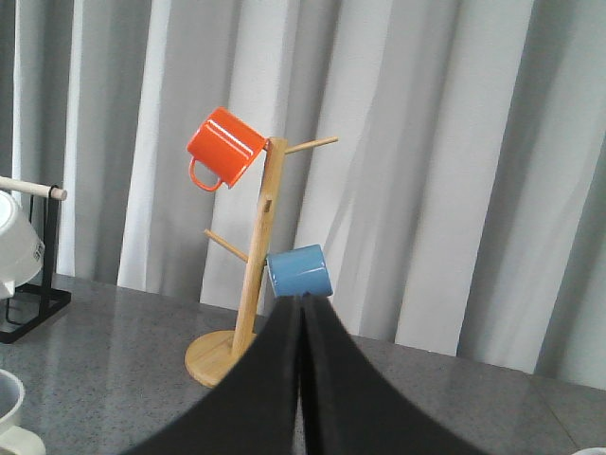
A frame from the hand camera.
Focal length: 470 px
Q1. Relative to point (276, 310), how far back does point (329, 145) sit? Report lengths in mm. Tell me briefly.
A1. By about 574 millimetres.

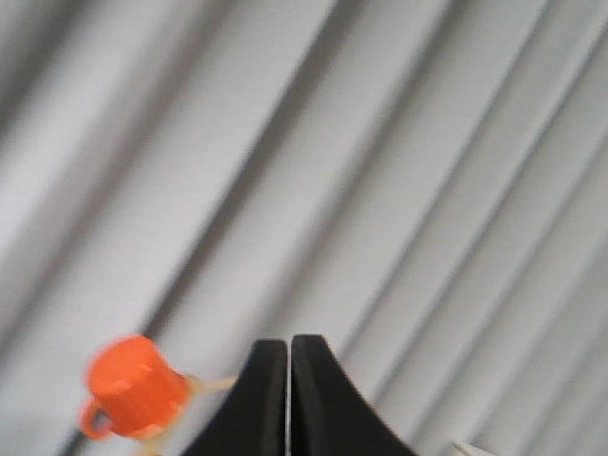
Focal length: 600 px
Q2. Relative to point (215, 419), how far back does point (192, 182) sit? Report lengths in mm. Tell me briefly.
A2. By about 523 millimetres.

